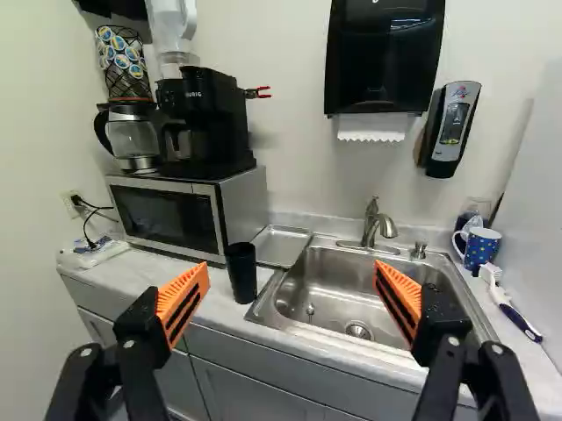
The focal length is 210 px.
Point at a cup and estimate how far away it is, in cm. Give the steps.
Position in the image: (248, 288)
Endpoints: (239, 243), (243, 303)
Size in the image = √((243 - 239)² + (303 - 243)²) = 60 px
Real size ≈ 17.8 cm
Depth = focal length × real size / size in the image = 210 × 17.8 / 60 = 62.3 cm
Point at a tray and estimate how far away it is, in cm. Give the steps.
Position in the image: (279, 245)
Endpoints: (252, 241), (301, 250)
Size in the image = √((301 - 252)² + (250 - 241)²) = 50 px
Real size ≈ 22.0 cm
Depth = focal length × real size / size in the image = 210 × 22.0 / 50 = 92.4 cm
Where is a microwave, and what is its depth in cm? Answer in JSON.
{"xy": [186, 217], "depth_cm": 72.8}
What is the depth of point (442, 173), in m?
0.72
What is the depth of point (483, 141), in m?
0.72
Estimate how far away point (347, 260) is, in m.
0.90
